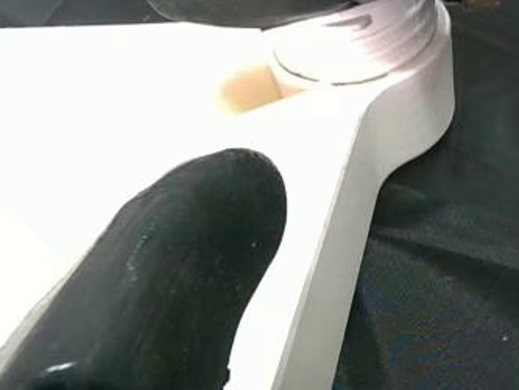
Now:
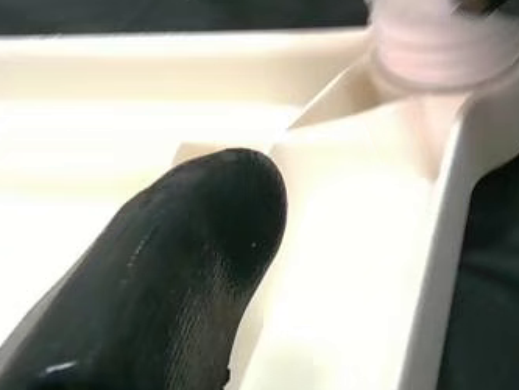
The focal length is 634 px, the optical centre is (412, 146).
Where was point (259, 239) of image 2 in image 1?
on the gripper
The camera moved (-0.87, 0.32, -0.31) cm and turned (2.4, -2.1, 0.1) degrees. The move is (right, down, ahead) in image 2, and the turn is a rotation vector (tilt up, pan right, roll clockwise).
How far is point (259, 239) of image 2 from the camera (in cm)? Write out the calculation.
Match in image 1: it moves with the camera, so can't triangulate
Estimated depth ~ 9.0 cm
